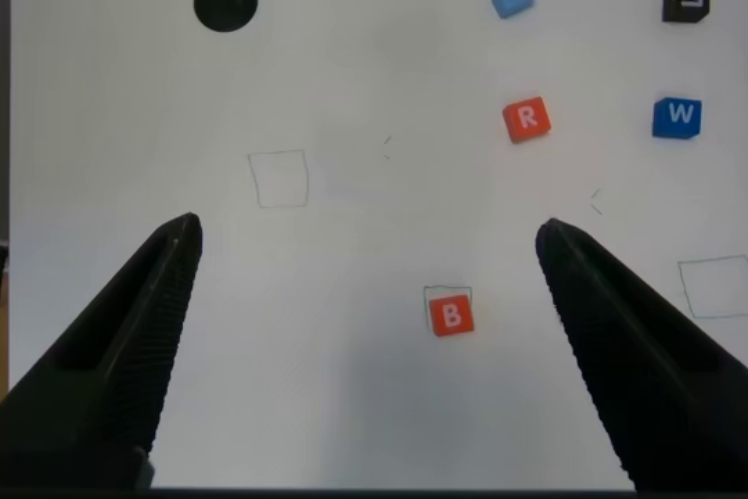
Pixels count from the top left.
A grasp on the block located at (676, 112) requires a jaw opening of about 36 mm.
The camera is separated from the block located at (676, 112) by 366 mm.
